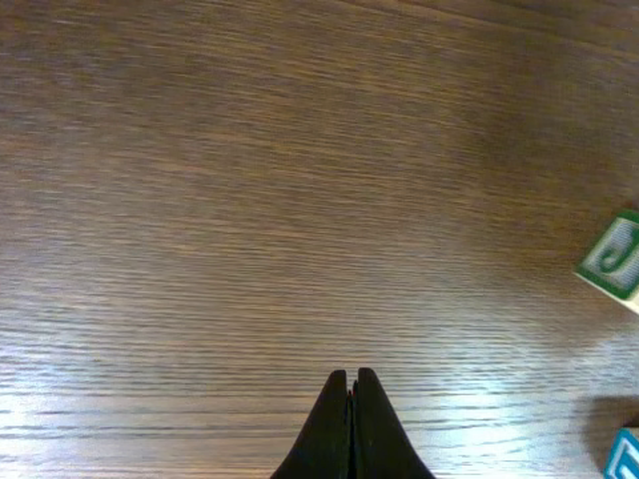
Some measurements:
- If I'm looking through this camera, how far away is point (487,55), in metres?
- ~0.136 m
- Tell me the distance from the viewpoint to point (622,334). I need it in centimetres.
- ~17.0 cm
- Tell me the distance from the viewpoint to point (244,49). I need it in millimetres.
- ~133 mm
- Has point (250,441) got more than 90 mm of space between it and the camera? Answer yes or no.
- yes
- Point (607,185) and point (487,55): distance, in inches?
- ~2.6 in
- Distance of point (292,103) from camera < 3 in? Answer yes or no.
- no
